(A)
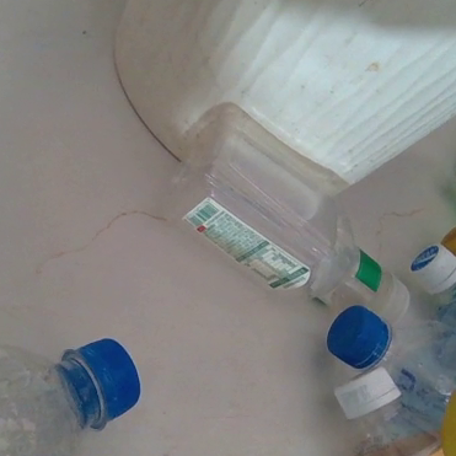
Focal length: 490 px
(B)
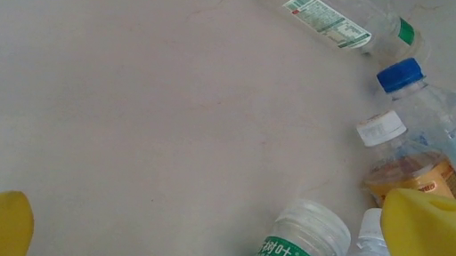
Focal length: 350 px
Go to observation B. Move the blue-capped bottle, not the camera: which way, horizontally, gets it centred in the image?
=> Left.
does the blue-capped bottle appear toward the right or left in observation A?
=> Left.
